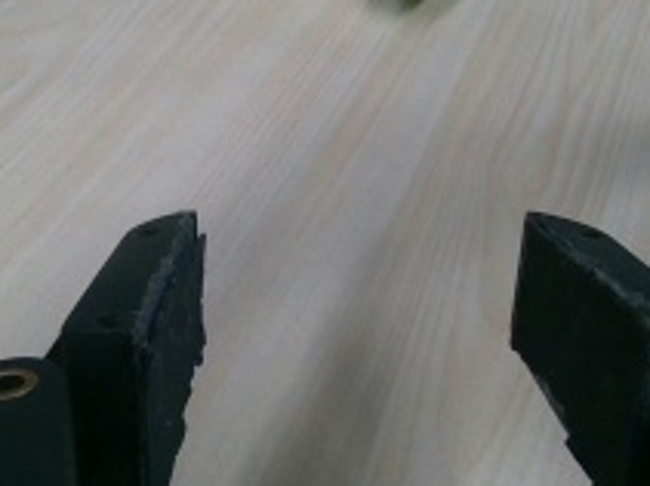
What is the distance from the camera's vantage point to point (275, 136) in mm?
207

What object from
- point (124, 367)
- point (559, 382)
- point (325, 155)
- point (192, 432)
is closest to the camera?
point (124, 367)

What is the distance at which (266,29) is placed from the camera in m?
0.236

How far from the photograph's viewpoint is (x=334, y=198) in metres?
0.196

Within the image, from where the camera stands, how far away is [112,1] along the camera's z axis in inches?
9.17

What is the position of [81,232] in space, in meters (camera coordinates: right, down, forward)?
(-0.065, -0.003, 0.176)

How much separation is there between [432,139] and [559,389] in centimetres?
13.6

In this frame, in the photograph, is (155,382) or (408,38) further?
(408,38)

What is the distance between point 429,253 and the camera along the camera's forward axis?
189mm

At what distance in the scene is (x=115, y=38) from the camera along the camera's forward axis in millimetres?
222

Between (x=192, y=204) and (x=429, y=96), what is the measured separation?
0.092 metres

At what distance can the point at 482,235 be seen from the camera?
0.643ft

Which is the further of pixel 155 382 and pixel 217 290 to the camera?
pixel 217 290

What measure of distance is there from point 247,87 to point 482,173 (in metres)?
0.080

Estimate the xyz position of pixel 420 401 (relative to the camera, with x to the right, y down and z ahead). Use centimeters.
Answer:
(2.3, 3.8, 16.4)

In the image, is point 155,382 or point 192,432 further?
point 192,432

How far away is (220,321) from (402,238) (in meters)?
0.058

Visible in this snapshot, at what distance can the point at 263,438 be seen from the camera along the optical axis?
152mm

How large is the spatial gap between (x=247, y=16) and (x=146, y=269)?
0.176 metres

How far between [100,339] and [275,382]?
0.094 meters

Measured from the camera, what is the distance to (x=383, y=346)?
0.560 feet

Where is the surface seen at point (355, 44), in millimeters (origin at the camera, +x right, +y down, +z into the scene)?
(11, -71, 238)

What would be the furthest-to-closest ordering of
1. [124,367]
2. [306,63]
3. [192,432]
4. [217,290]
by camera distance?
1. [306,63]
2. [217,290]
3. [192,432]
4. [124,367]
